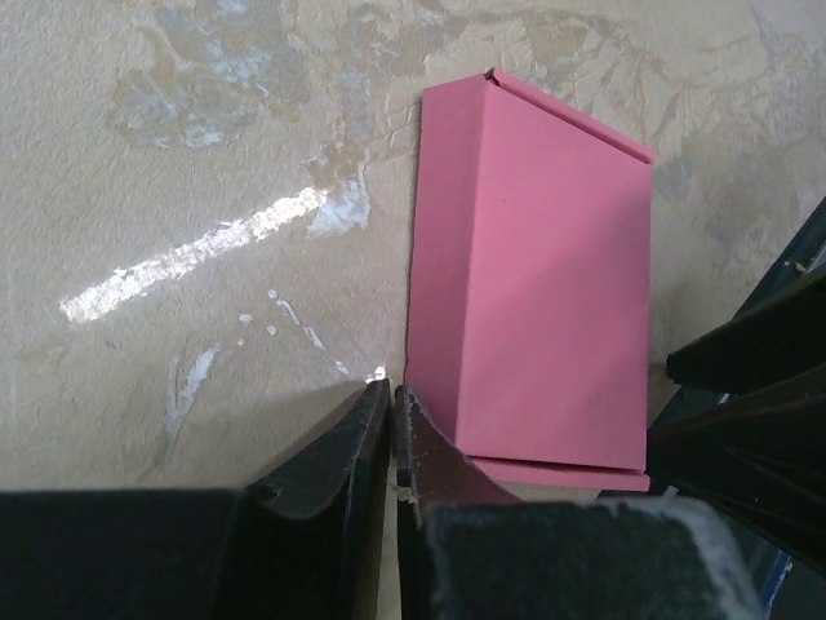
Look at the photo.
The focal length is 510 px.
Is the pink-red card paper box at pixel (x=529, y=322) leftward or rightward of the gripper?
right
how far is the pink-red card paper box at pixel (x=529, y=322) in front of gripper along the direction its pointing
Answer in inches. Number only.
0.8
